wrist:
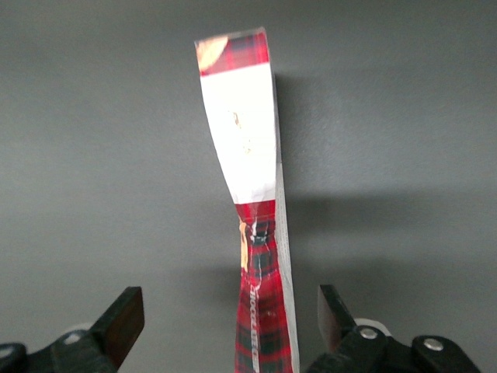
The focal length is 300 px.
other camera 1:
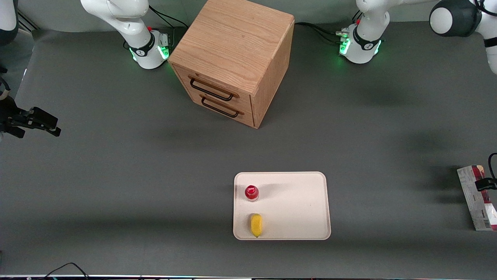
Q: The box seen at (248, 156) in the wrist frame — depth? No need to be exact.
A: 0.17 metres.
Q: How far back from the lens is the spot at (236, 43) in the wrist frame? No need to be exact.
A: 0.16 metres.
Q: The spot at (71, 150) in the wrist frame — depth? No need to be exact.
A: 0.29 metres.
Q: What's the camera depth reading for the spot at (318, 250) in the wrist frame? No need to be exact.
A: 0.25 metres.
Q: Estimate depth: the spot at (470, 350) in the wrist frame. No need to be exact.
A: 0.24 metres.
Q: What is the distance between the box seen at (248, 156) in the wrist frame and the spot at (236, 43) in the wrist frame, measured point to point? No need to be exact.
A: 0.06 metres.
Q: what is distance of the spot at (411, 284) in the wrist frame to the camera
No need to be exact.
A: 0.24 metres.
